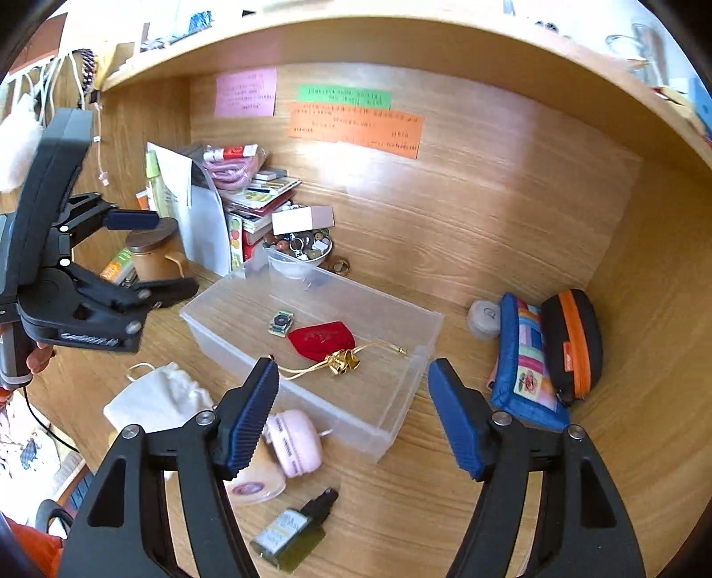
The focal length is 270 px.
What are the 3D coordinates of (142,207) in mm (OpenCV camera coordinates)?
(-398, -168, 392)

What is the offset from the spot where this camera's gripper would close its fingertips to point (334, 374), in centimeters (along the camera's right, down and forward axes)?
(-2.2, 5.7, 18.8)

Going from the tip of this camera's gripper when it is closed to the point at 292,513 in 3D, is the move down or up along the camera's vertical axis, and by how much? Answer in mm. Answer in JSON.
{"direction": "down", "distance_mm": 140}

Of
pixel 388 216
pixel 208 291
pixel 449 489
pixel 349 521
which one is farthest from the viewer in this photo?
pixel 388 216

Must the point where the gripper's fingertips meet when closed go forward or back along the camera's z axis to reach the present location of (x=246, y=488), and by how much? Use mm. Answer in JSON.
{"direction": "forward", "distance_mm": 45}

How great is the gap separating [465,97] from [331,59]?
0.189m

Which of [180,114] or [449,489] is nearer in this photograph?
[449,489]

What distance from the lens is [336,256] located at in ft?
1.559

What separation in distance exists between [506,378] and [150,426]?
373 millimetres

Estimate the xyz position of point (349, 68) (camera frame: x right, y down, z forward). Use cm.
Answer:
(-0.3, -31.2, 28.2)

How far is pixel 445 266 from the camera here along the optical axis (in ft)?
1.348

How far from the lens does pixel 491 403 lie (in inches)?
10.50

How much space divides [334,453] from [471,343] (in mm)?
252

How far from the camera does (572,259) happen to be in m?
0.304

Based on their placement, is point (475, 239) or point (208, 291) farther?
point (475, 239)

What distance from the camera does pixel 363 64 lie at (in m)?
0.271

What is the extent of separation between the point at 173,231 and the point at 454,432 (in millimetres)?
393

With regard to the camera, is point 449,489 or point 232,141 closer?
point 449,489

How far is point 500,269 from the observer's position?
0.372 m

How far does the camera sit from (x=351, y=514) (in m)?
0.195

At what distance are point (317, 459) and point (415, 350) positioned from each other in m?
0.191

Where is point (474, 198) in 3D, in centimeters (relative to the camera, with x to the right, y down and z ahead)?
(16.8, -13.3, 33.4)

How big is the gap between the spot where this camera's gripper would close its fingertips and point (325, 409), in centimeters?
9.8

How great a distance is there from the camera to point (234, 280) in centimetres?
33.4

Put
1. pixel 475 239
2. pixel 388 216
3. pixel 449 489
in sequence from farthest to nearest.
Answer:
1. pixel 388 216
2. pixel 475 239
3. pixel 449 489

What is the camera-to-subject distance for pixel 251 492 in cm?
17.9

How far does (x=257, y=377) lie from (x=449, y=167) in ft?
1.141
